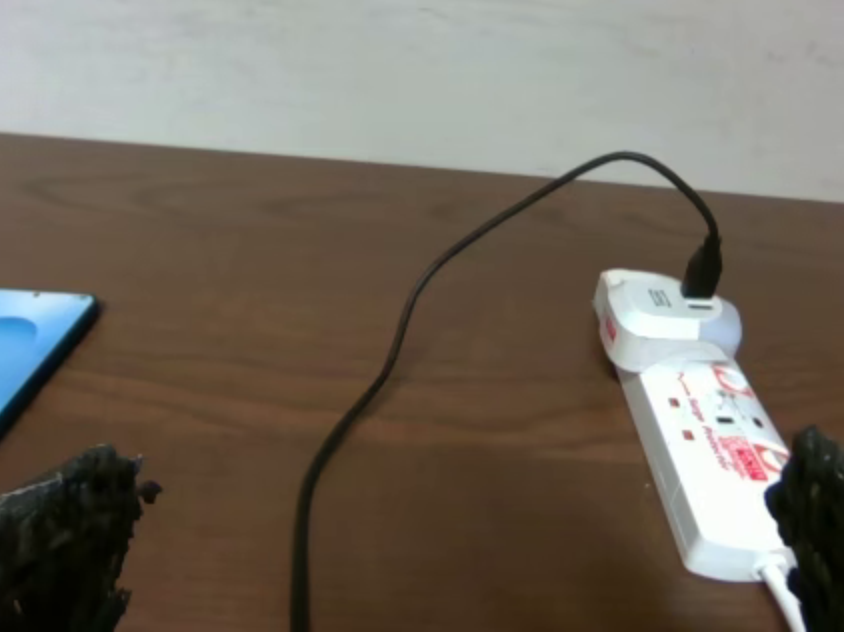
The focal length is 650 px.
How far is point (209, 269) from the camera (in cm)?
44.5
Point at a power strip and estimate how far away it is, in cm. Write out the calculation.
Position in the image: (717, 453)
Endpoints: (650, 274), (762, 578)
Apparent size = √((762 − 650)² + (578 − 274)²) = 324 px
Physical size ≈ 15.8 cm
Depth = focal length × physical size ÷ apparent size = 650 × 15.8 ÷ 324 = 31.7 cm
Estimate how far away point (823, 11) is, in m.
0.546
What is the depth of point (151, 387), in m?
0.344
